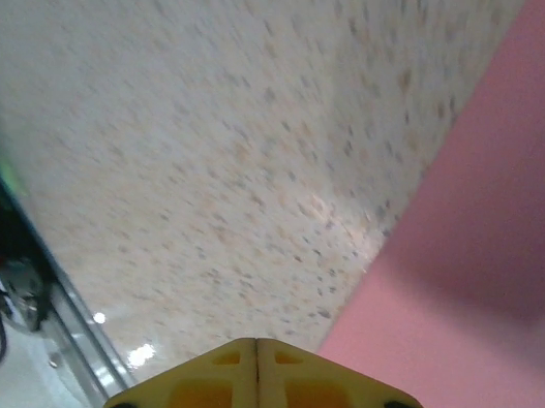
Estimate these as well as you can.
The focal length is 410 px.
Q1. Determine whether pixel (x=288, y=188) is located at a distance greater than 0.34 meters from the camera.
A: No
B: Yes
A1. A: No

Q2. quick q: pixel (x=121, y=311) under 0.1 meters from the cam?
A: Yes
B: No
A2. B: No

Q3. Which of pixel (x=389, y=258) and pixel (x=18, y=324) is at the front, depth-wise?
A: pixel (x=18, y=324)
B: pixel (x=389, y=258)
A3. B: pixel (x=389, y=258)

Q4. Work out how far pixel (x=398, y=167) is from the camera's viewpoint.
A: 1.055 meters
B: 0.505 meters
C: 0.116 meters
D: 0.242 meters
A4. C: 0.116 meters

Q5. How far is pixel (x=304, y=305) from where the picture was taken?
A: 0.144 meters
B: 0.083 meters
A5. A: 0.144 meters

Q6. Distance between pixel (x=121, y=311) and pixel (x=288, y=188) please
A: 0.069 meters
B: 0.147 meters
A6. B: 0.147 meters

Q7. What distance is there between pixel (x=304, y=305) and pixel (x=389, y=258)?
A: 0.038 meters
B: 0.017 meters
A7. A: 0.038 meters

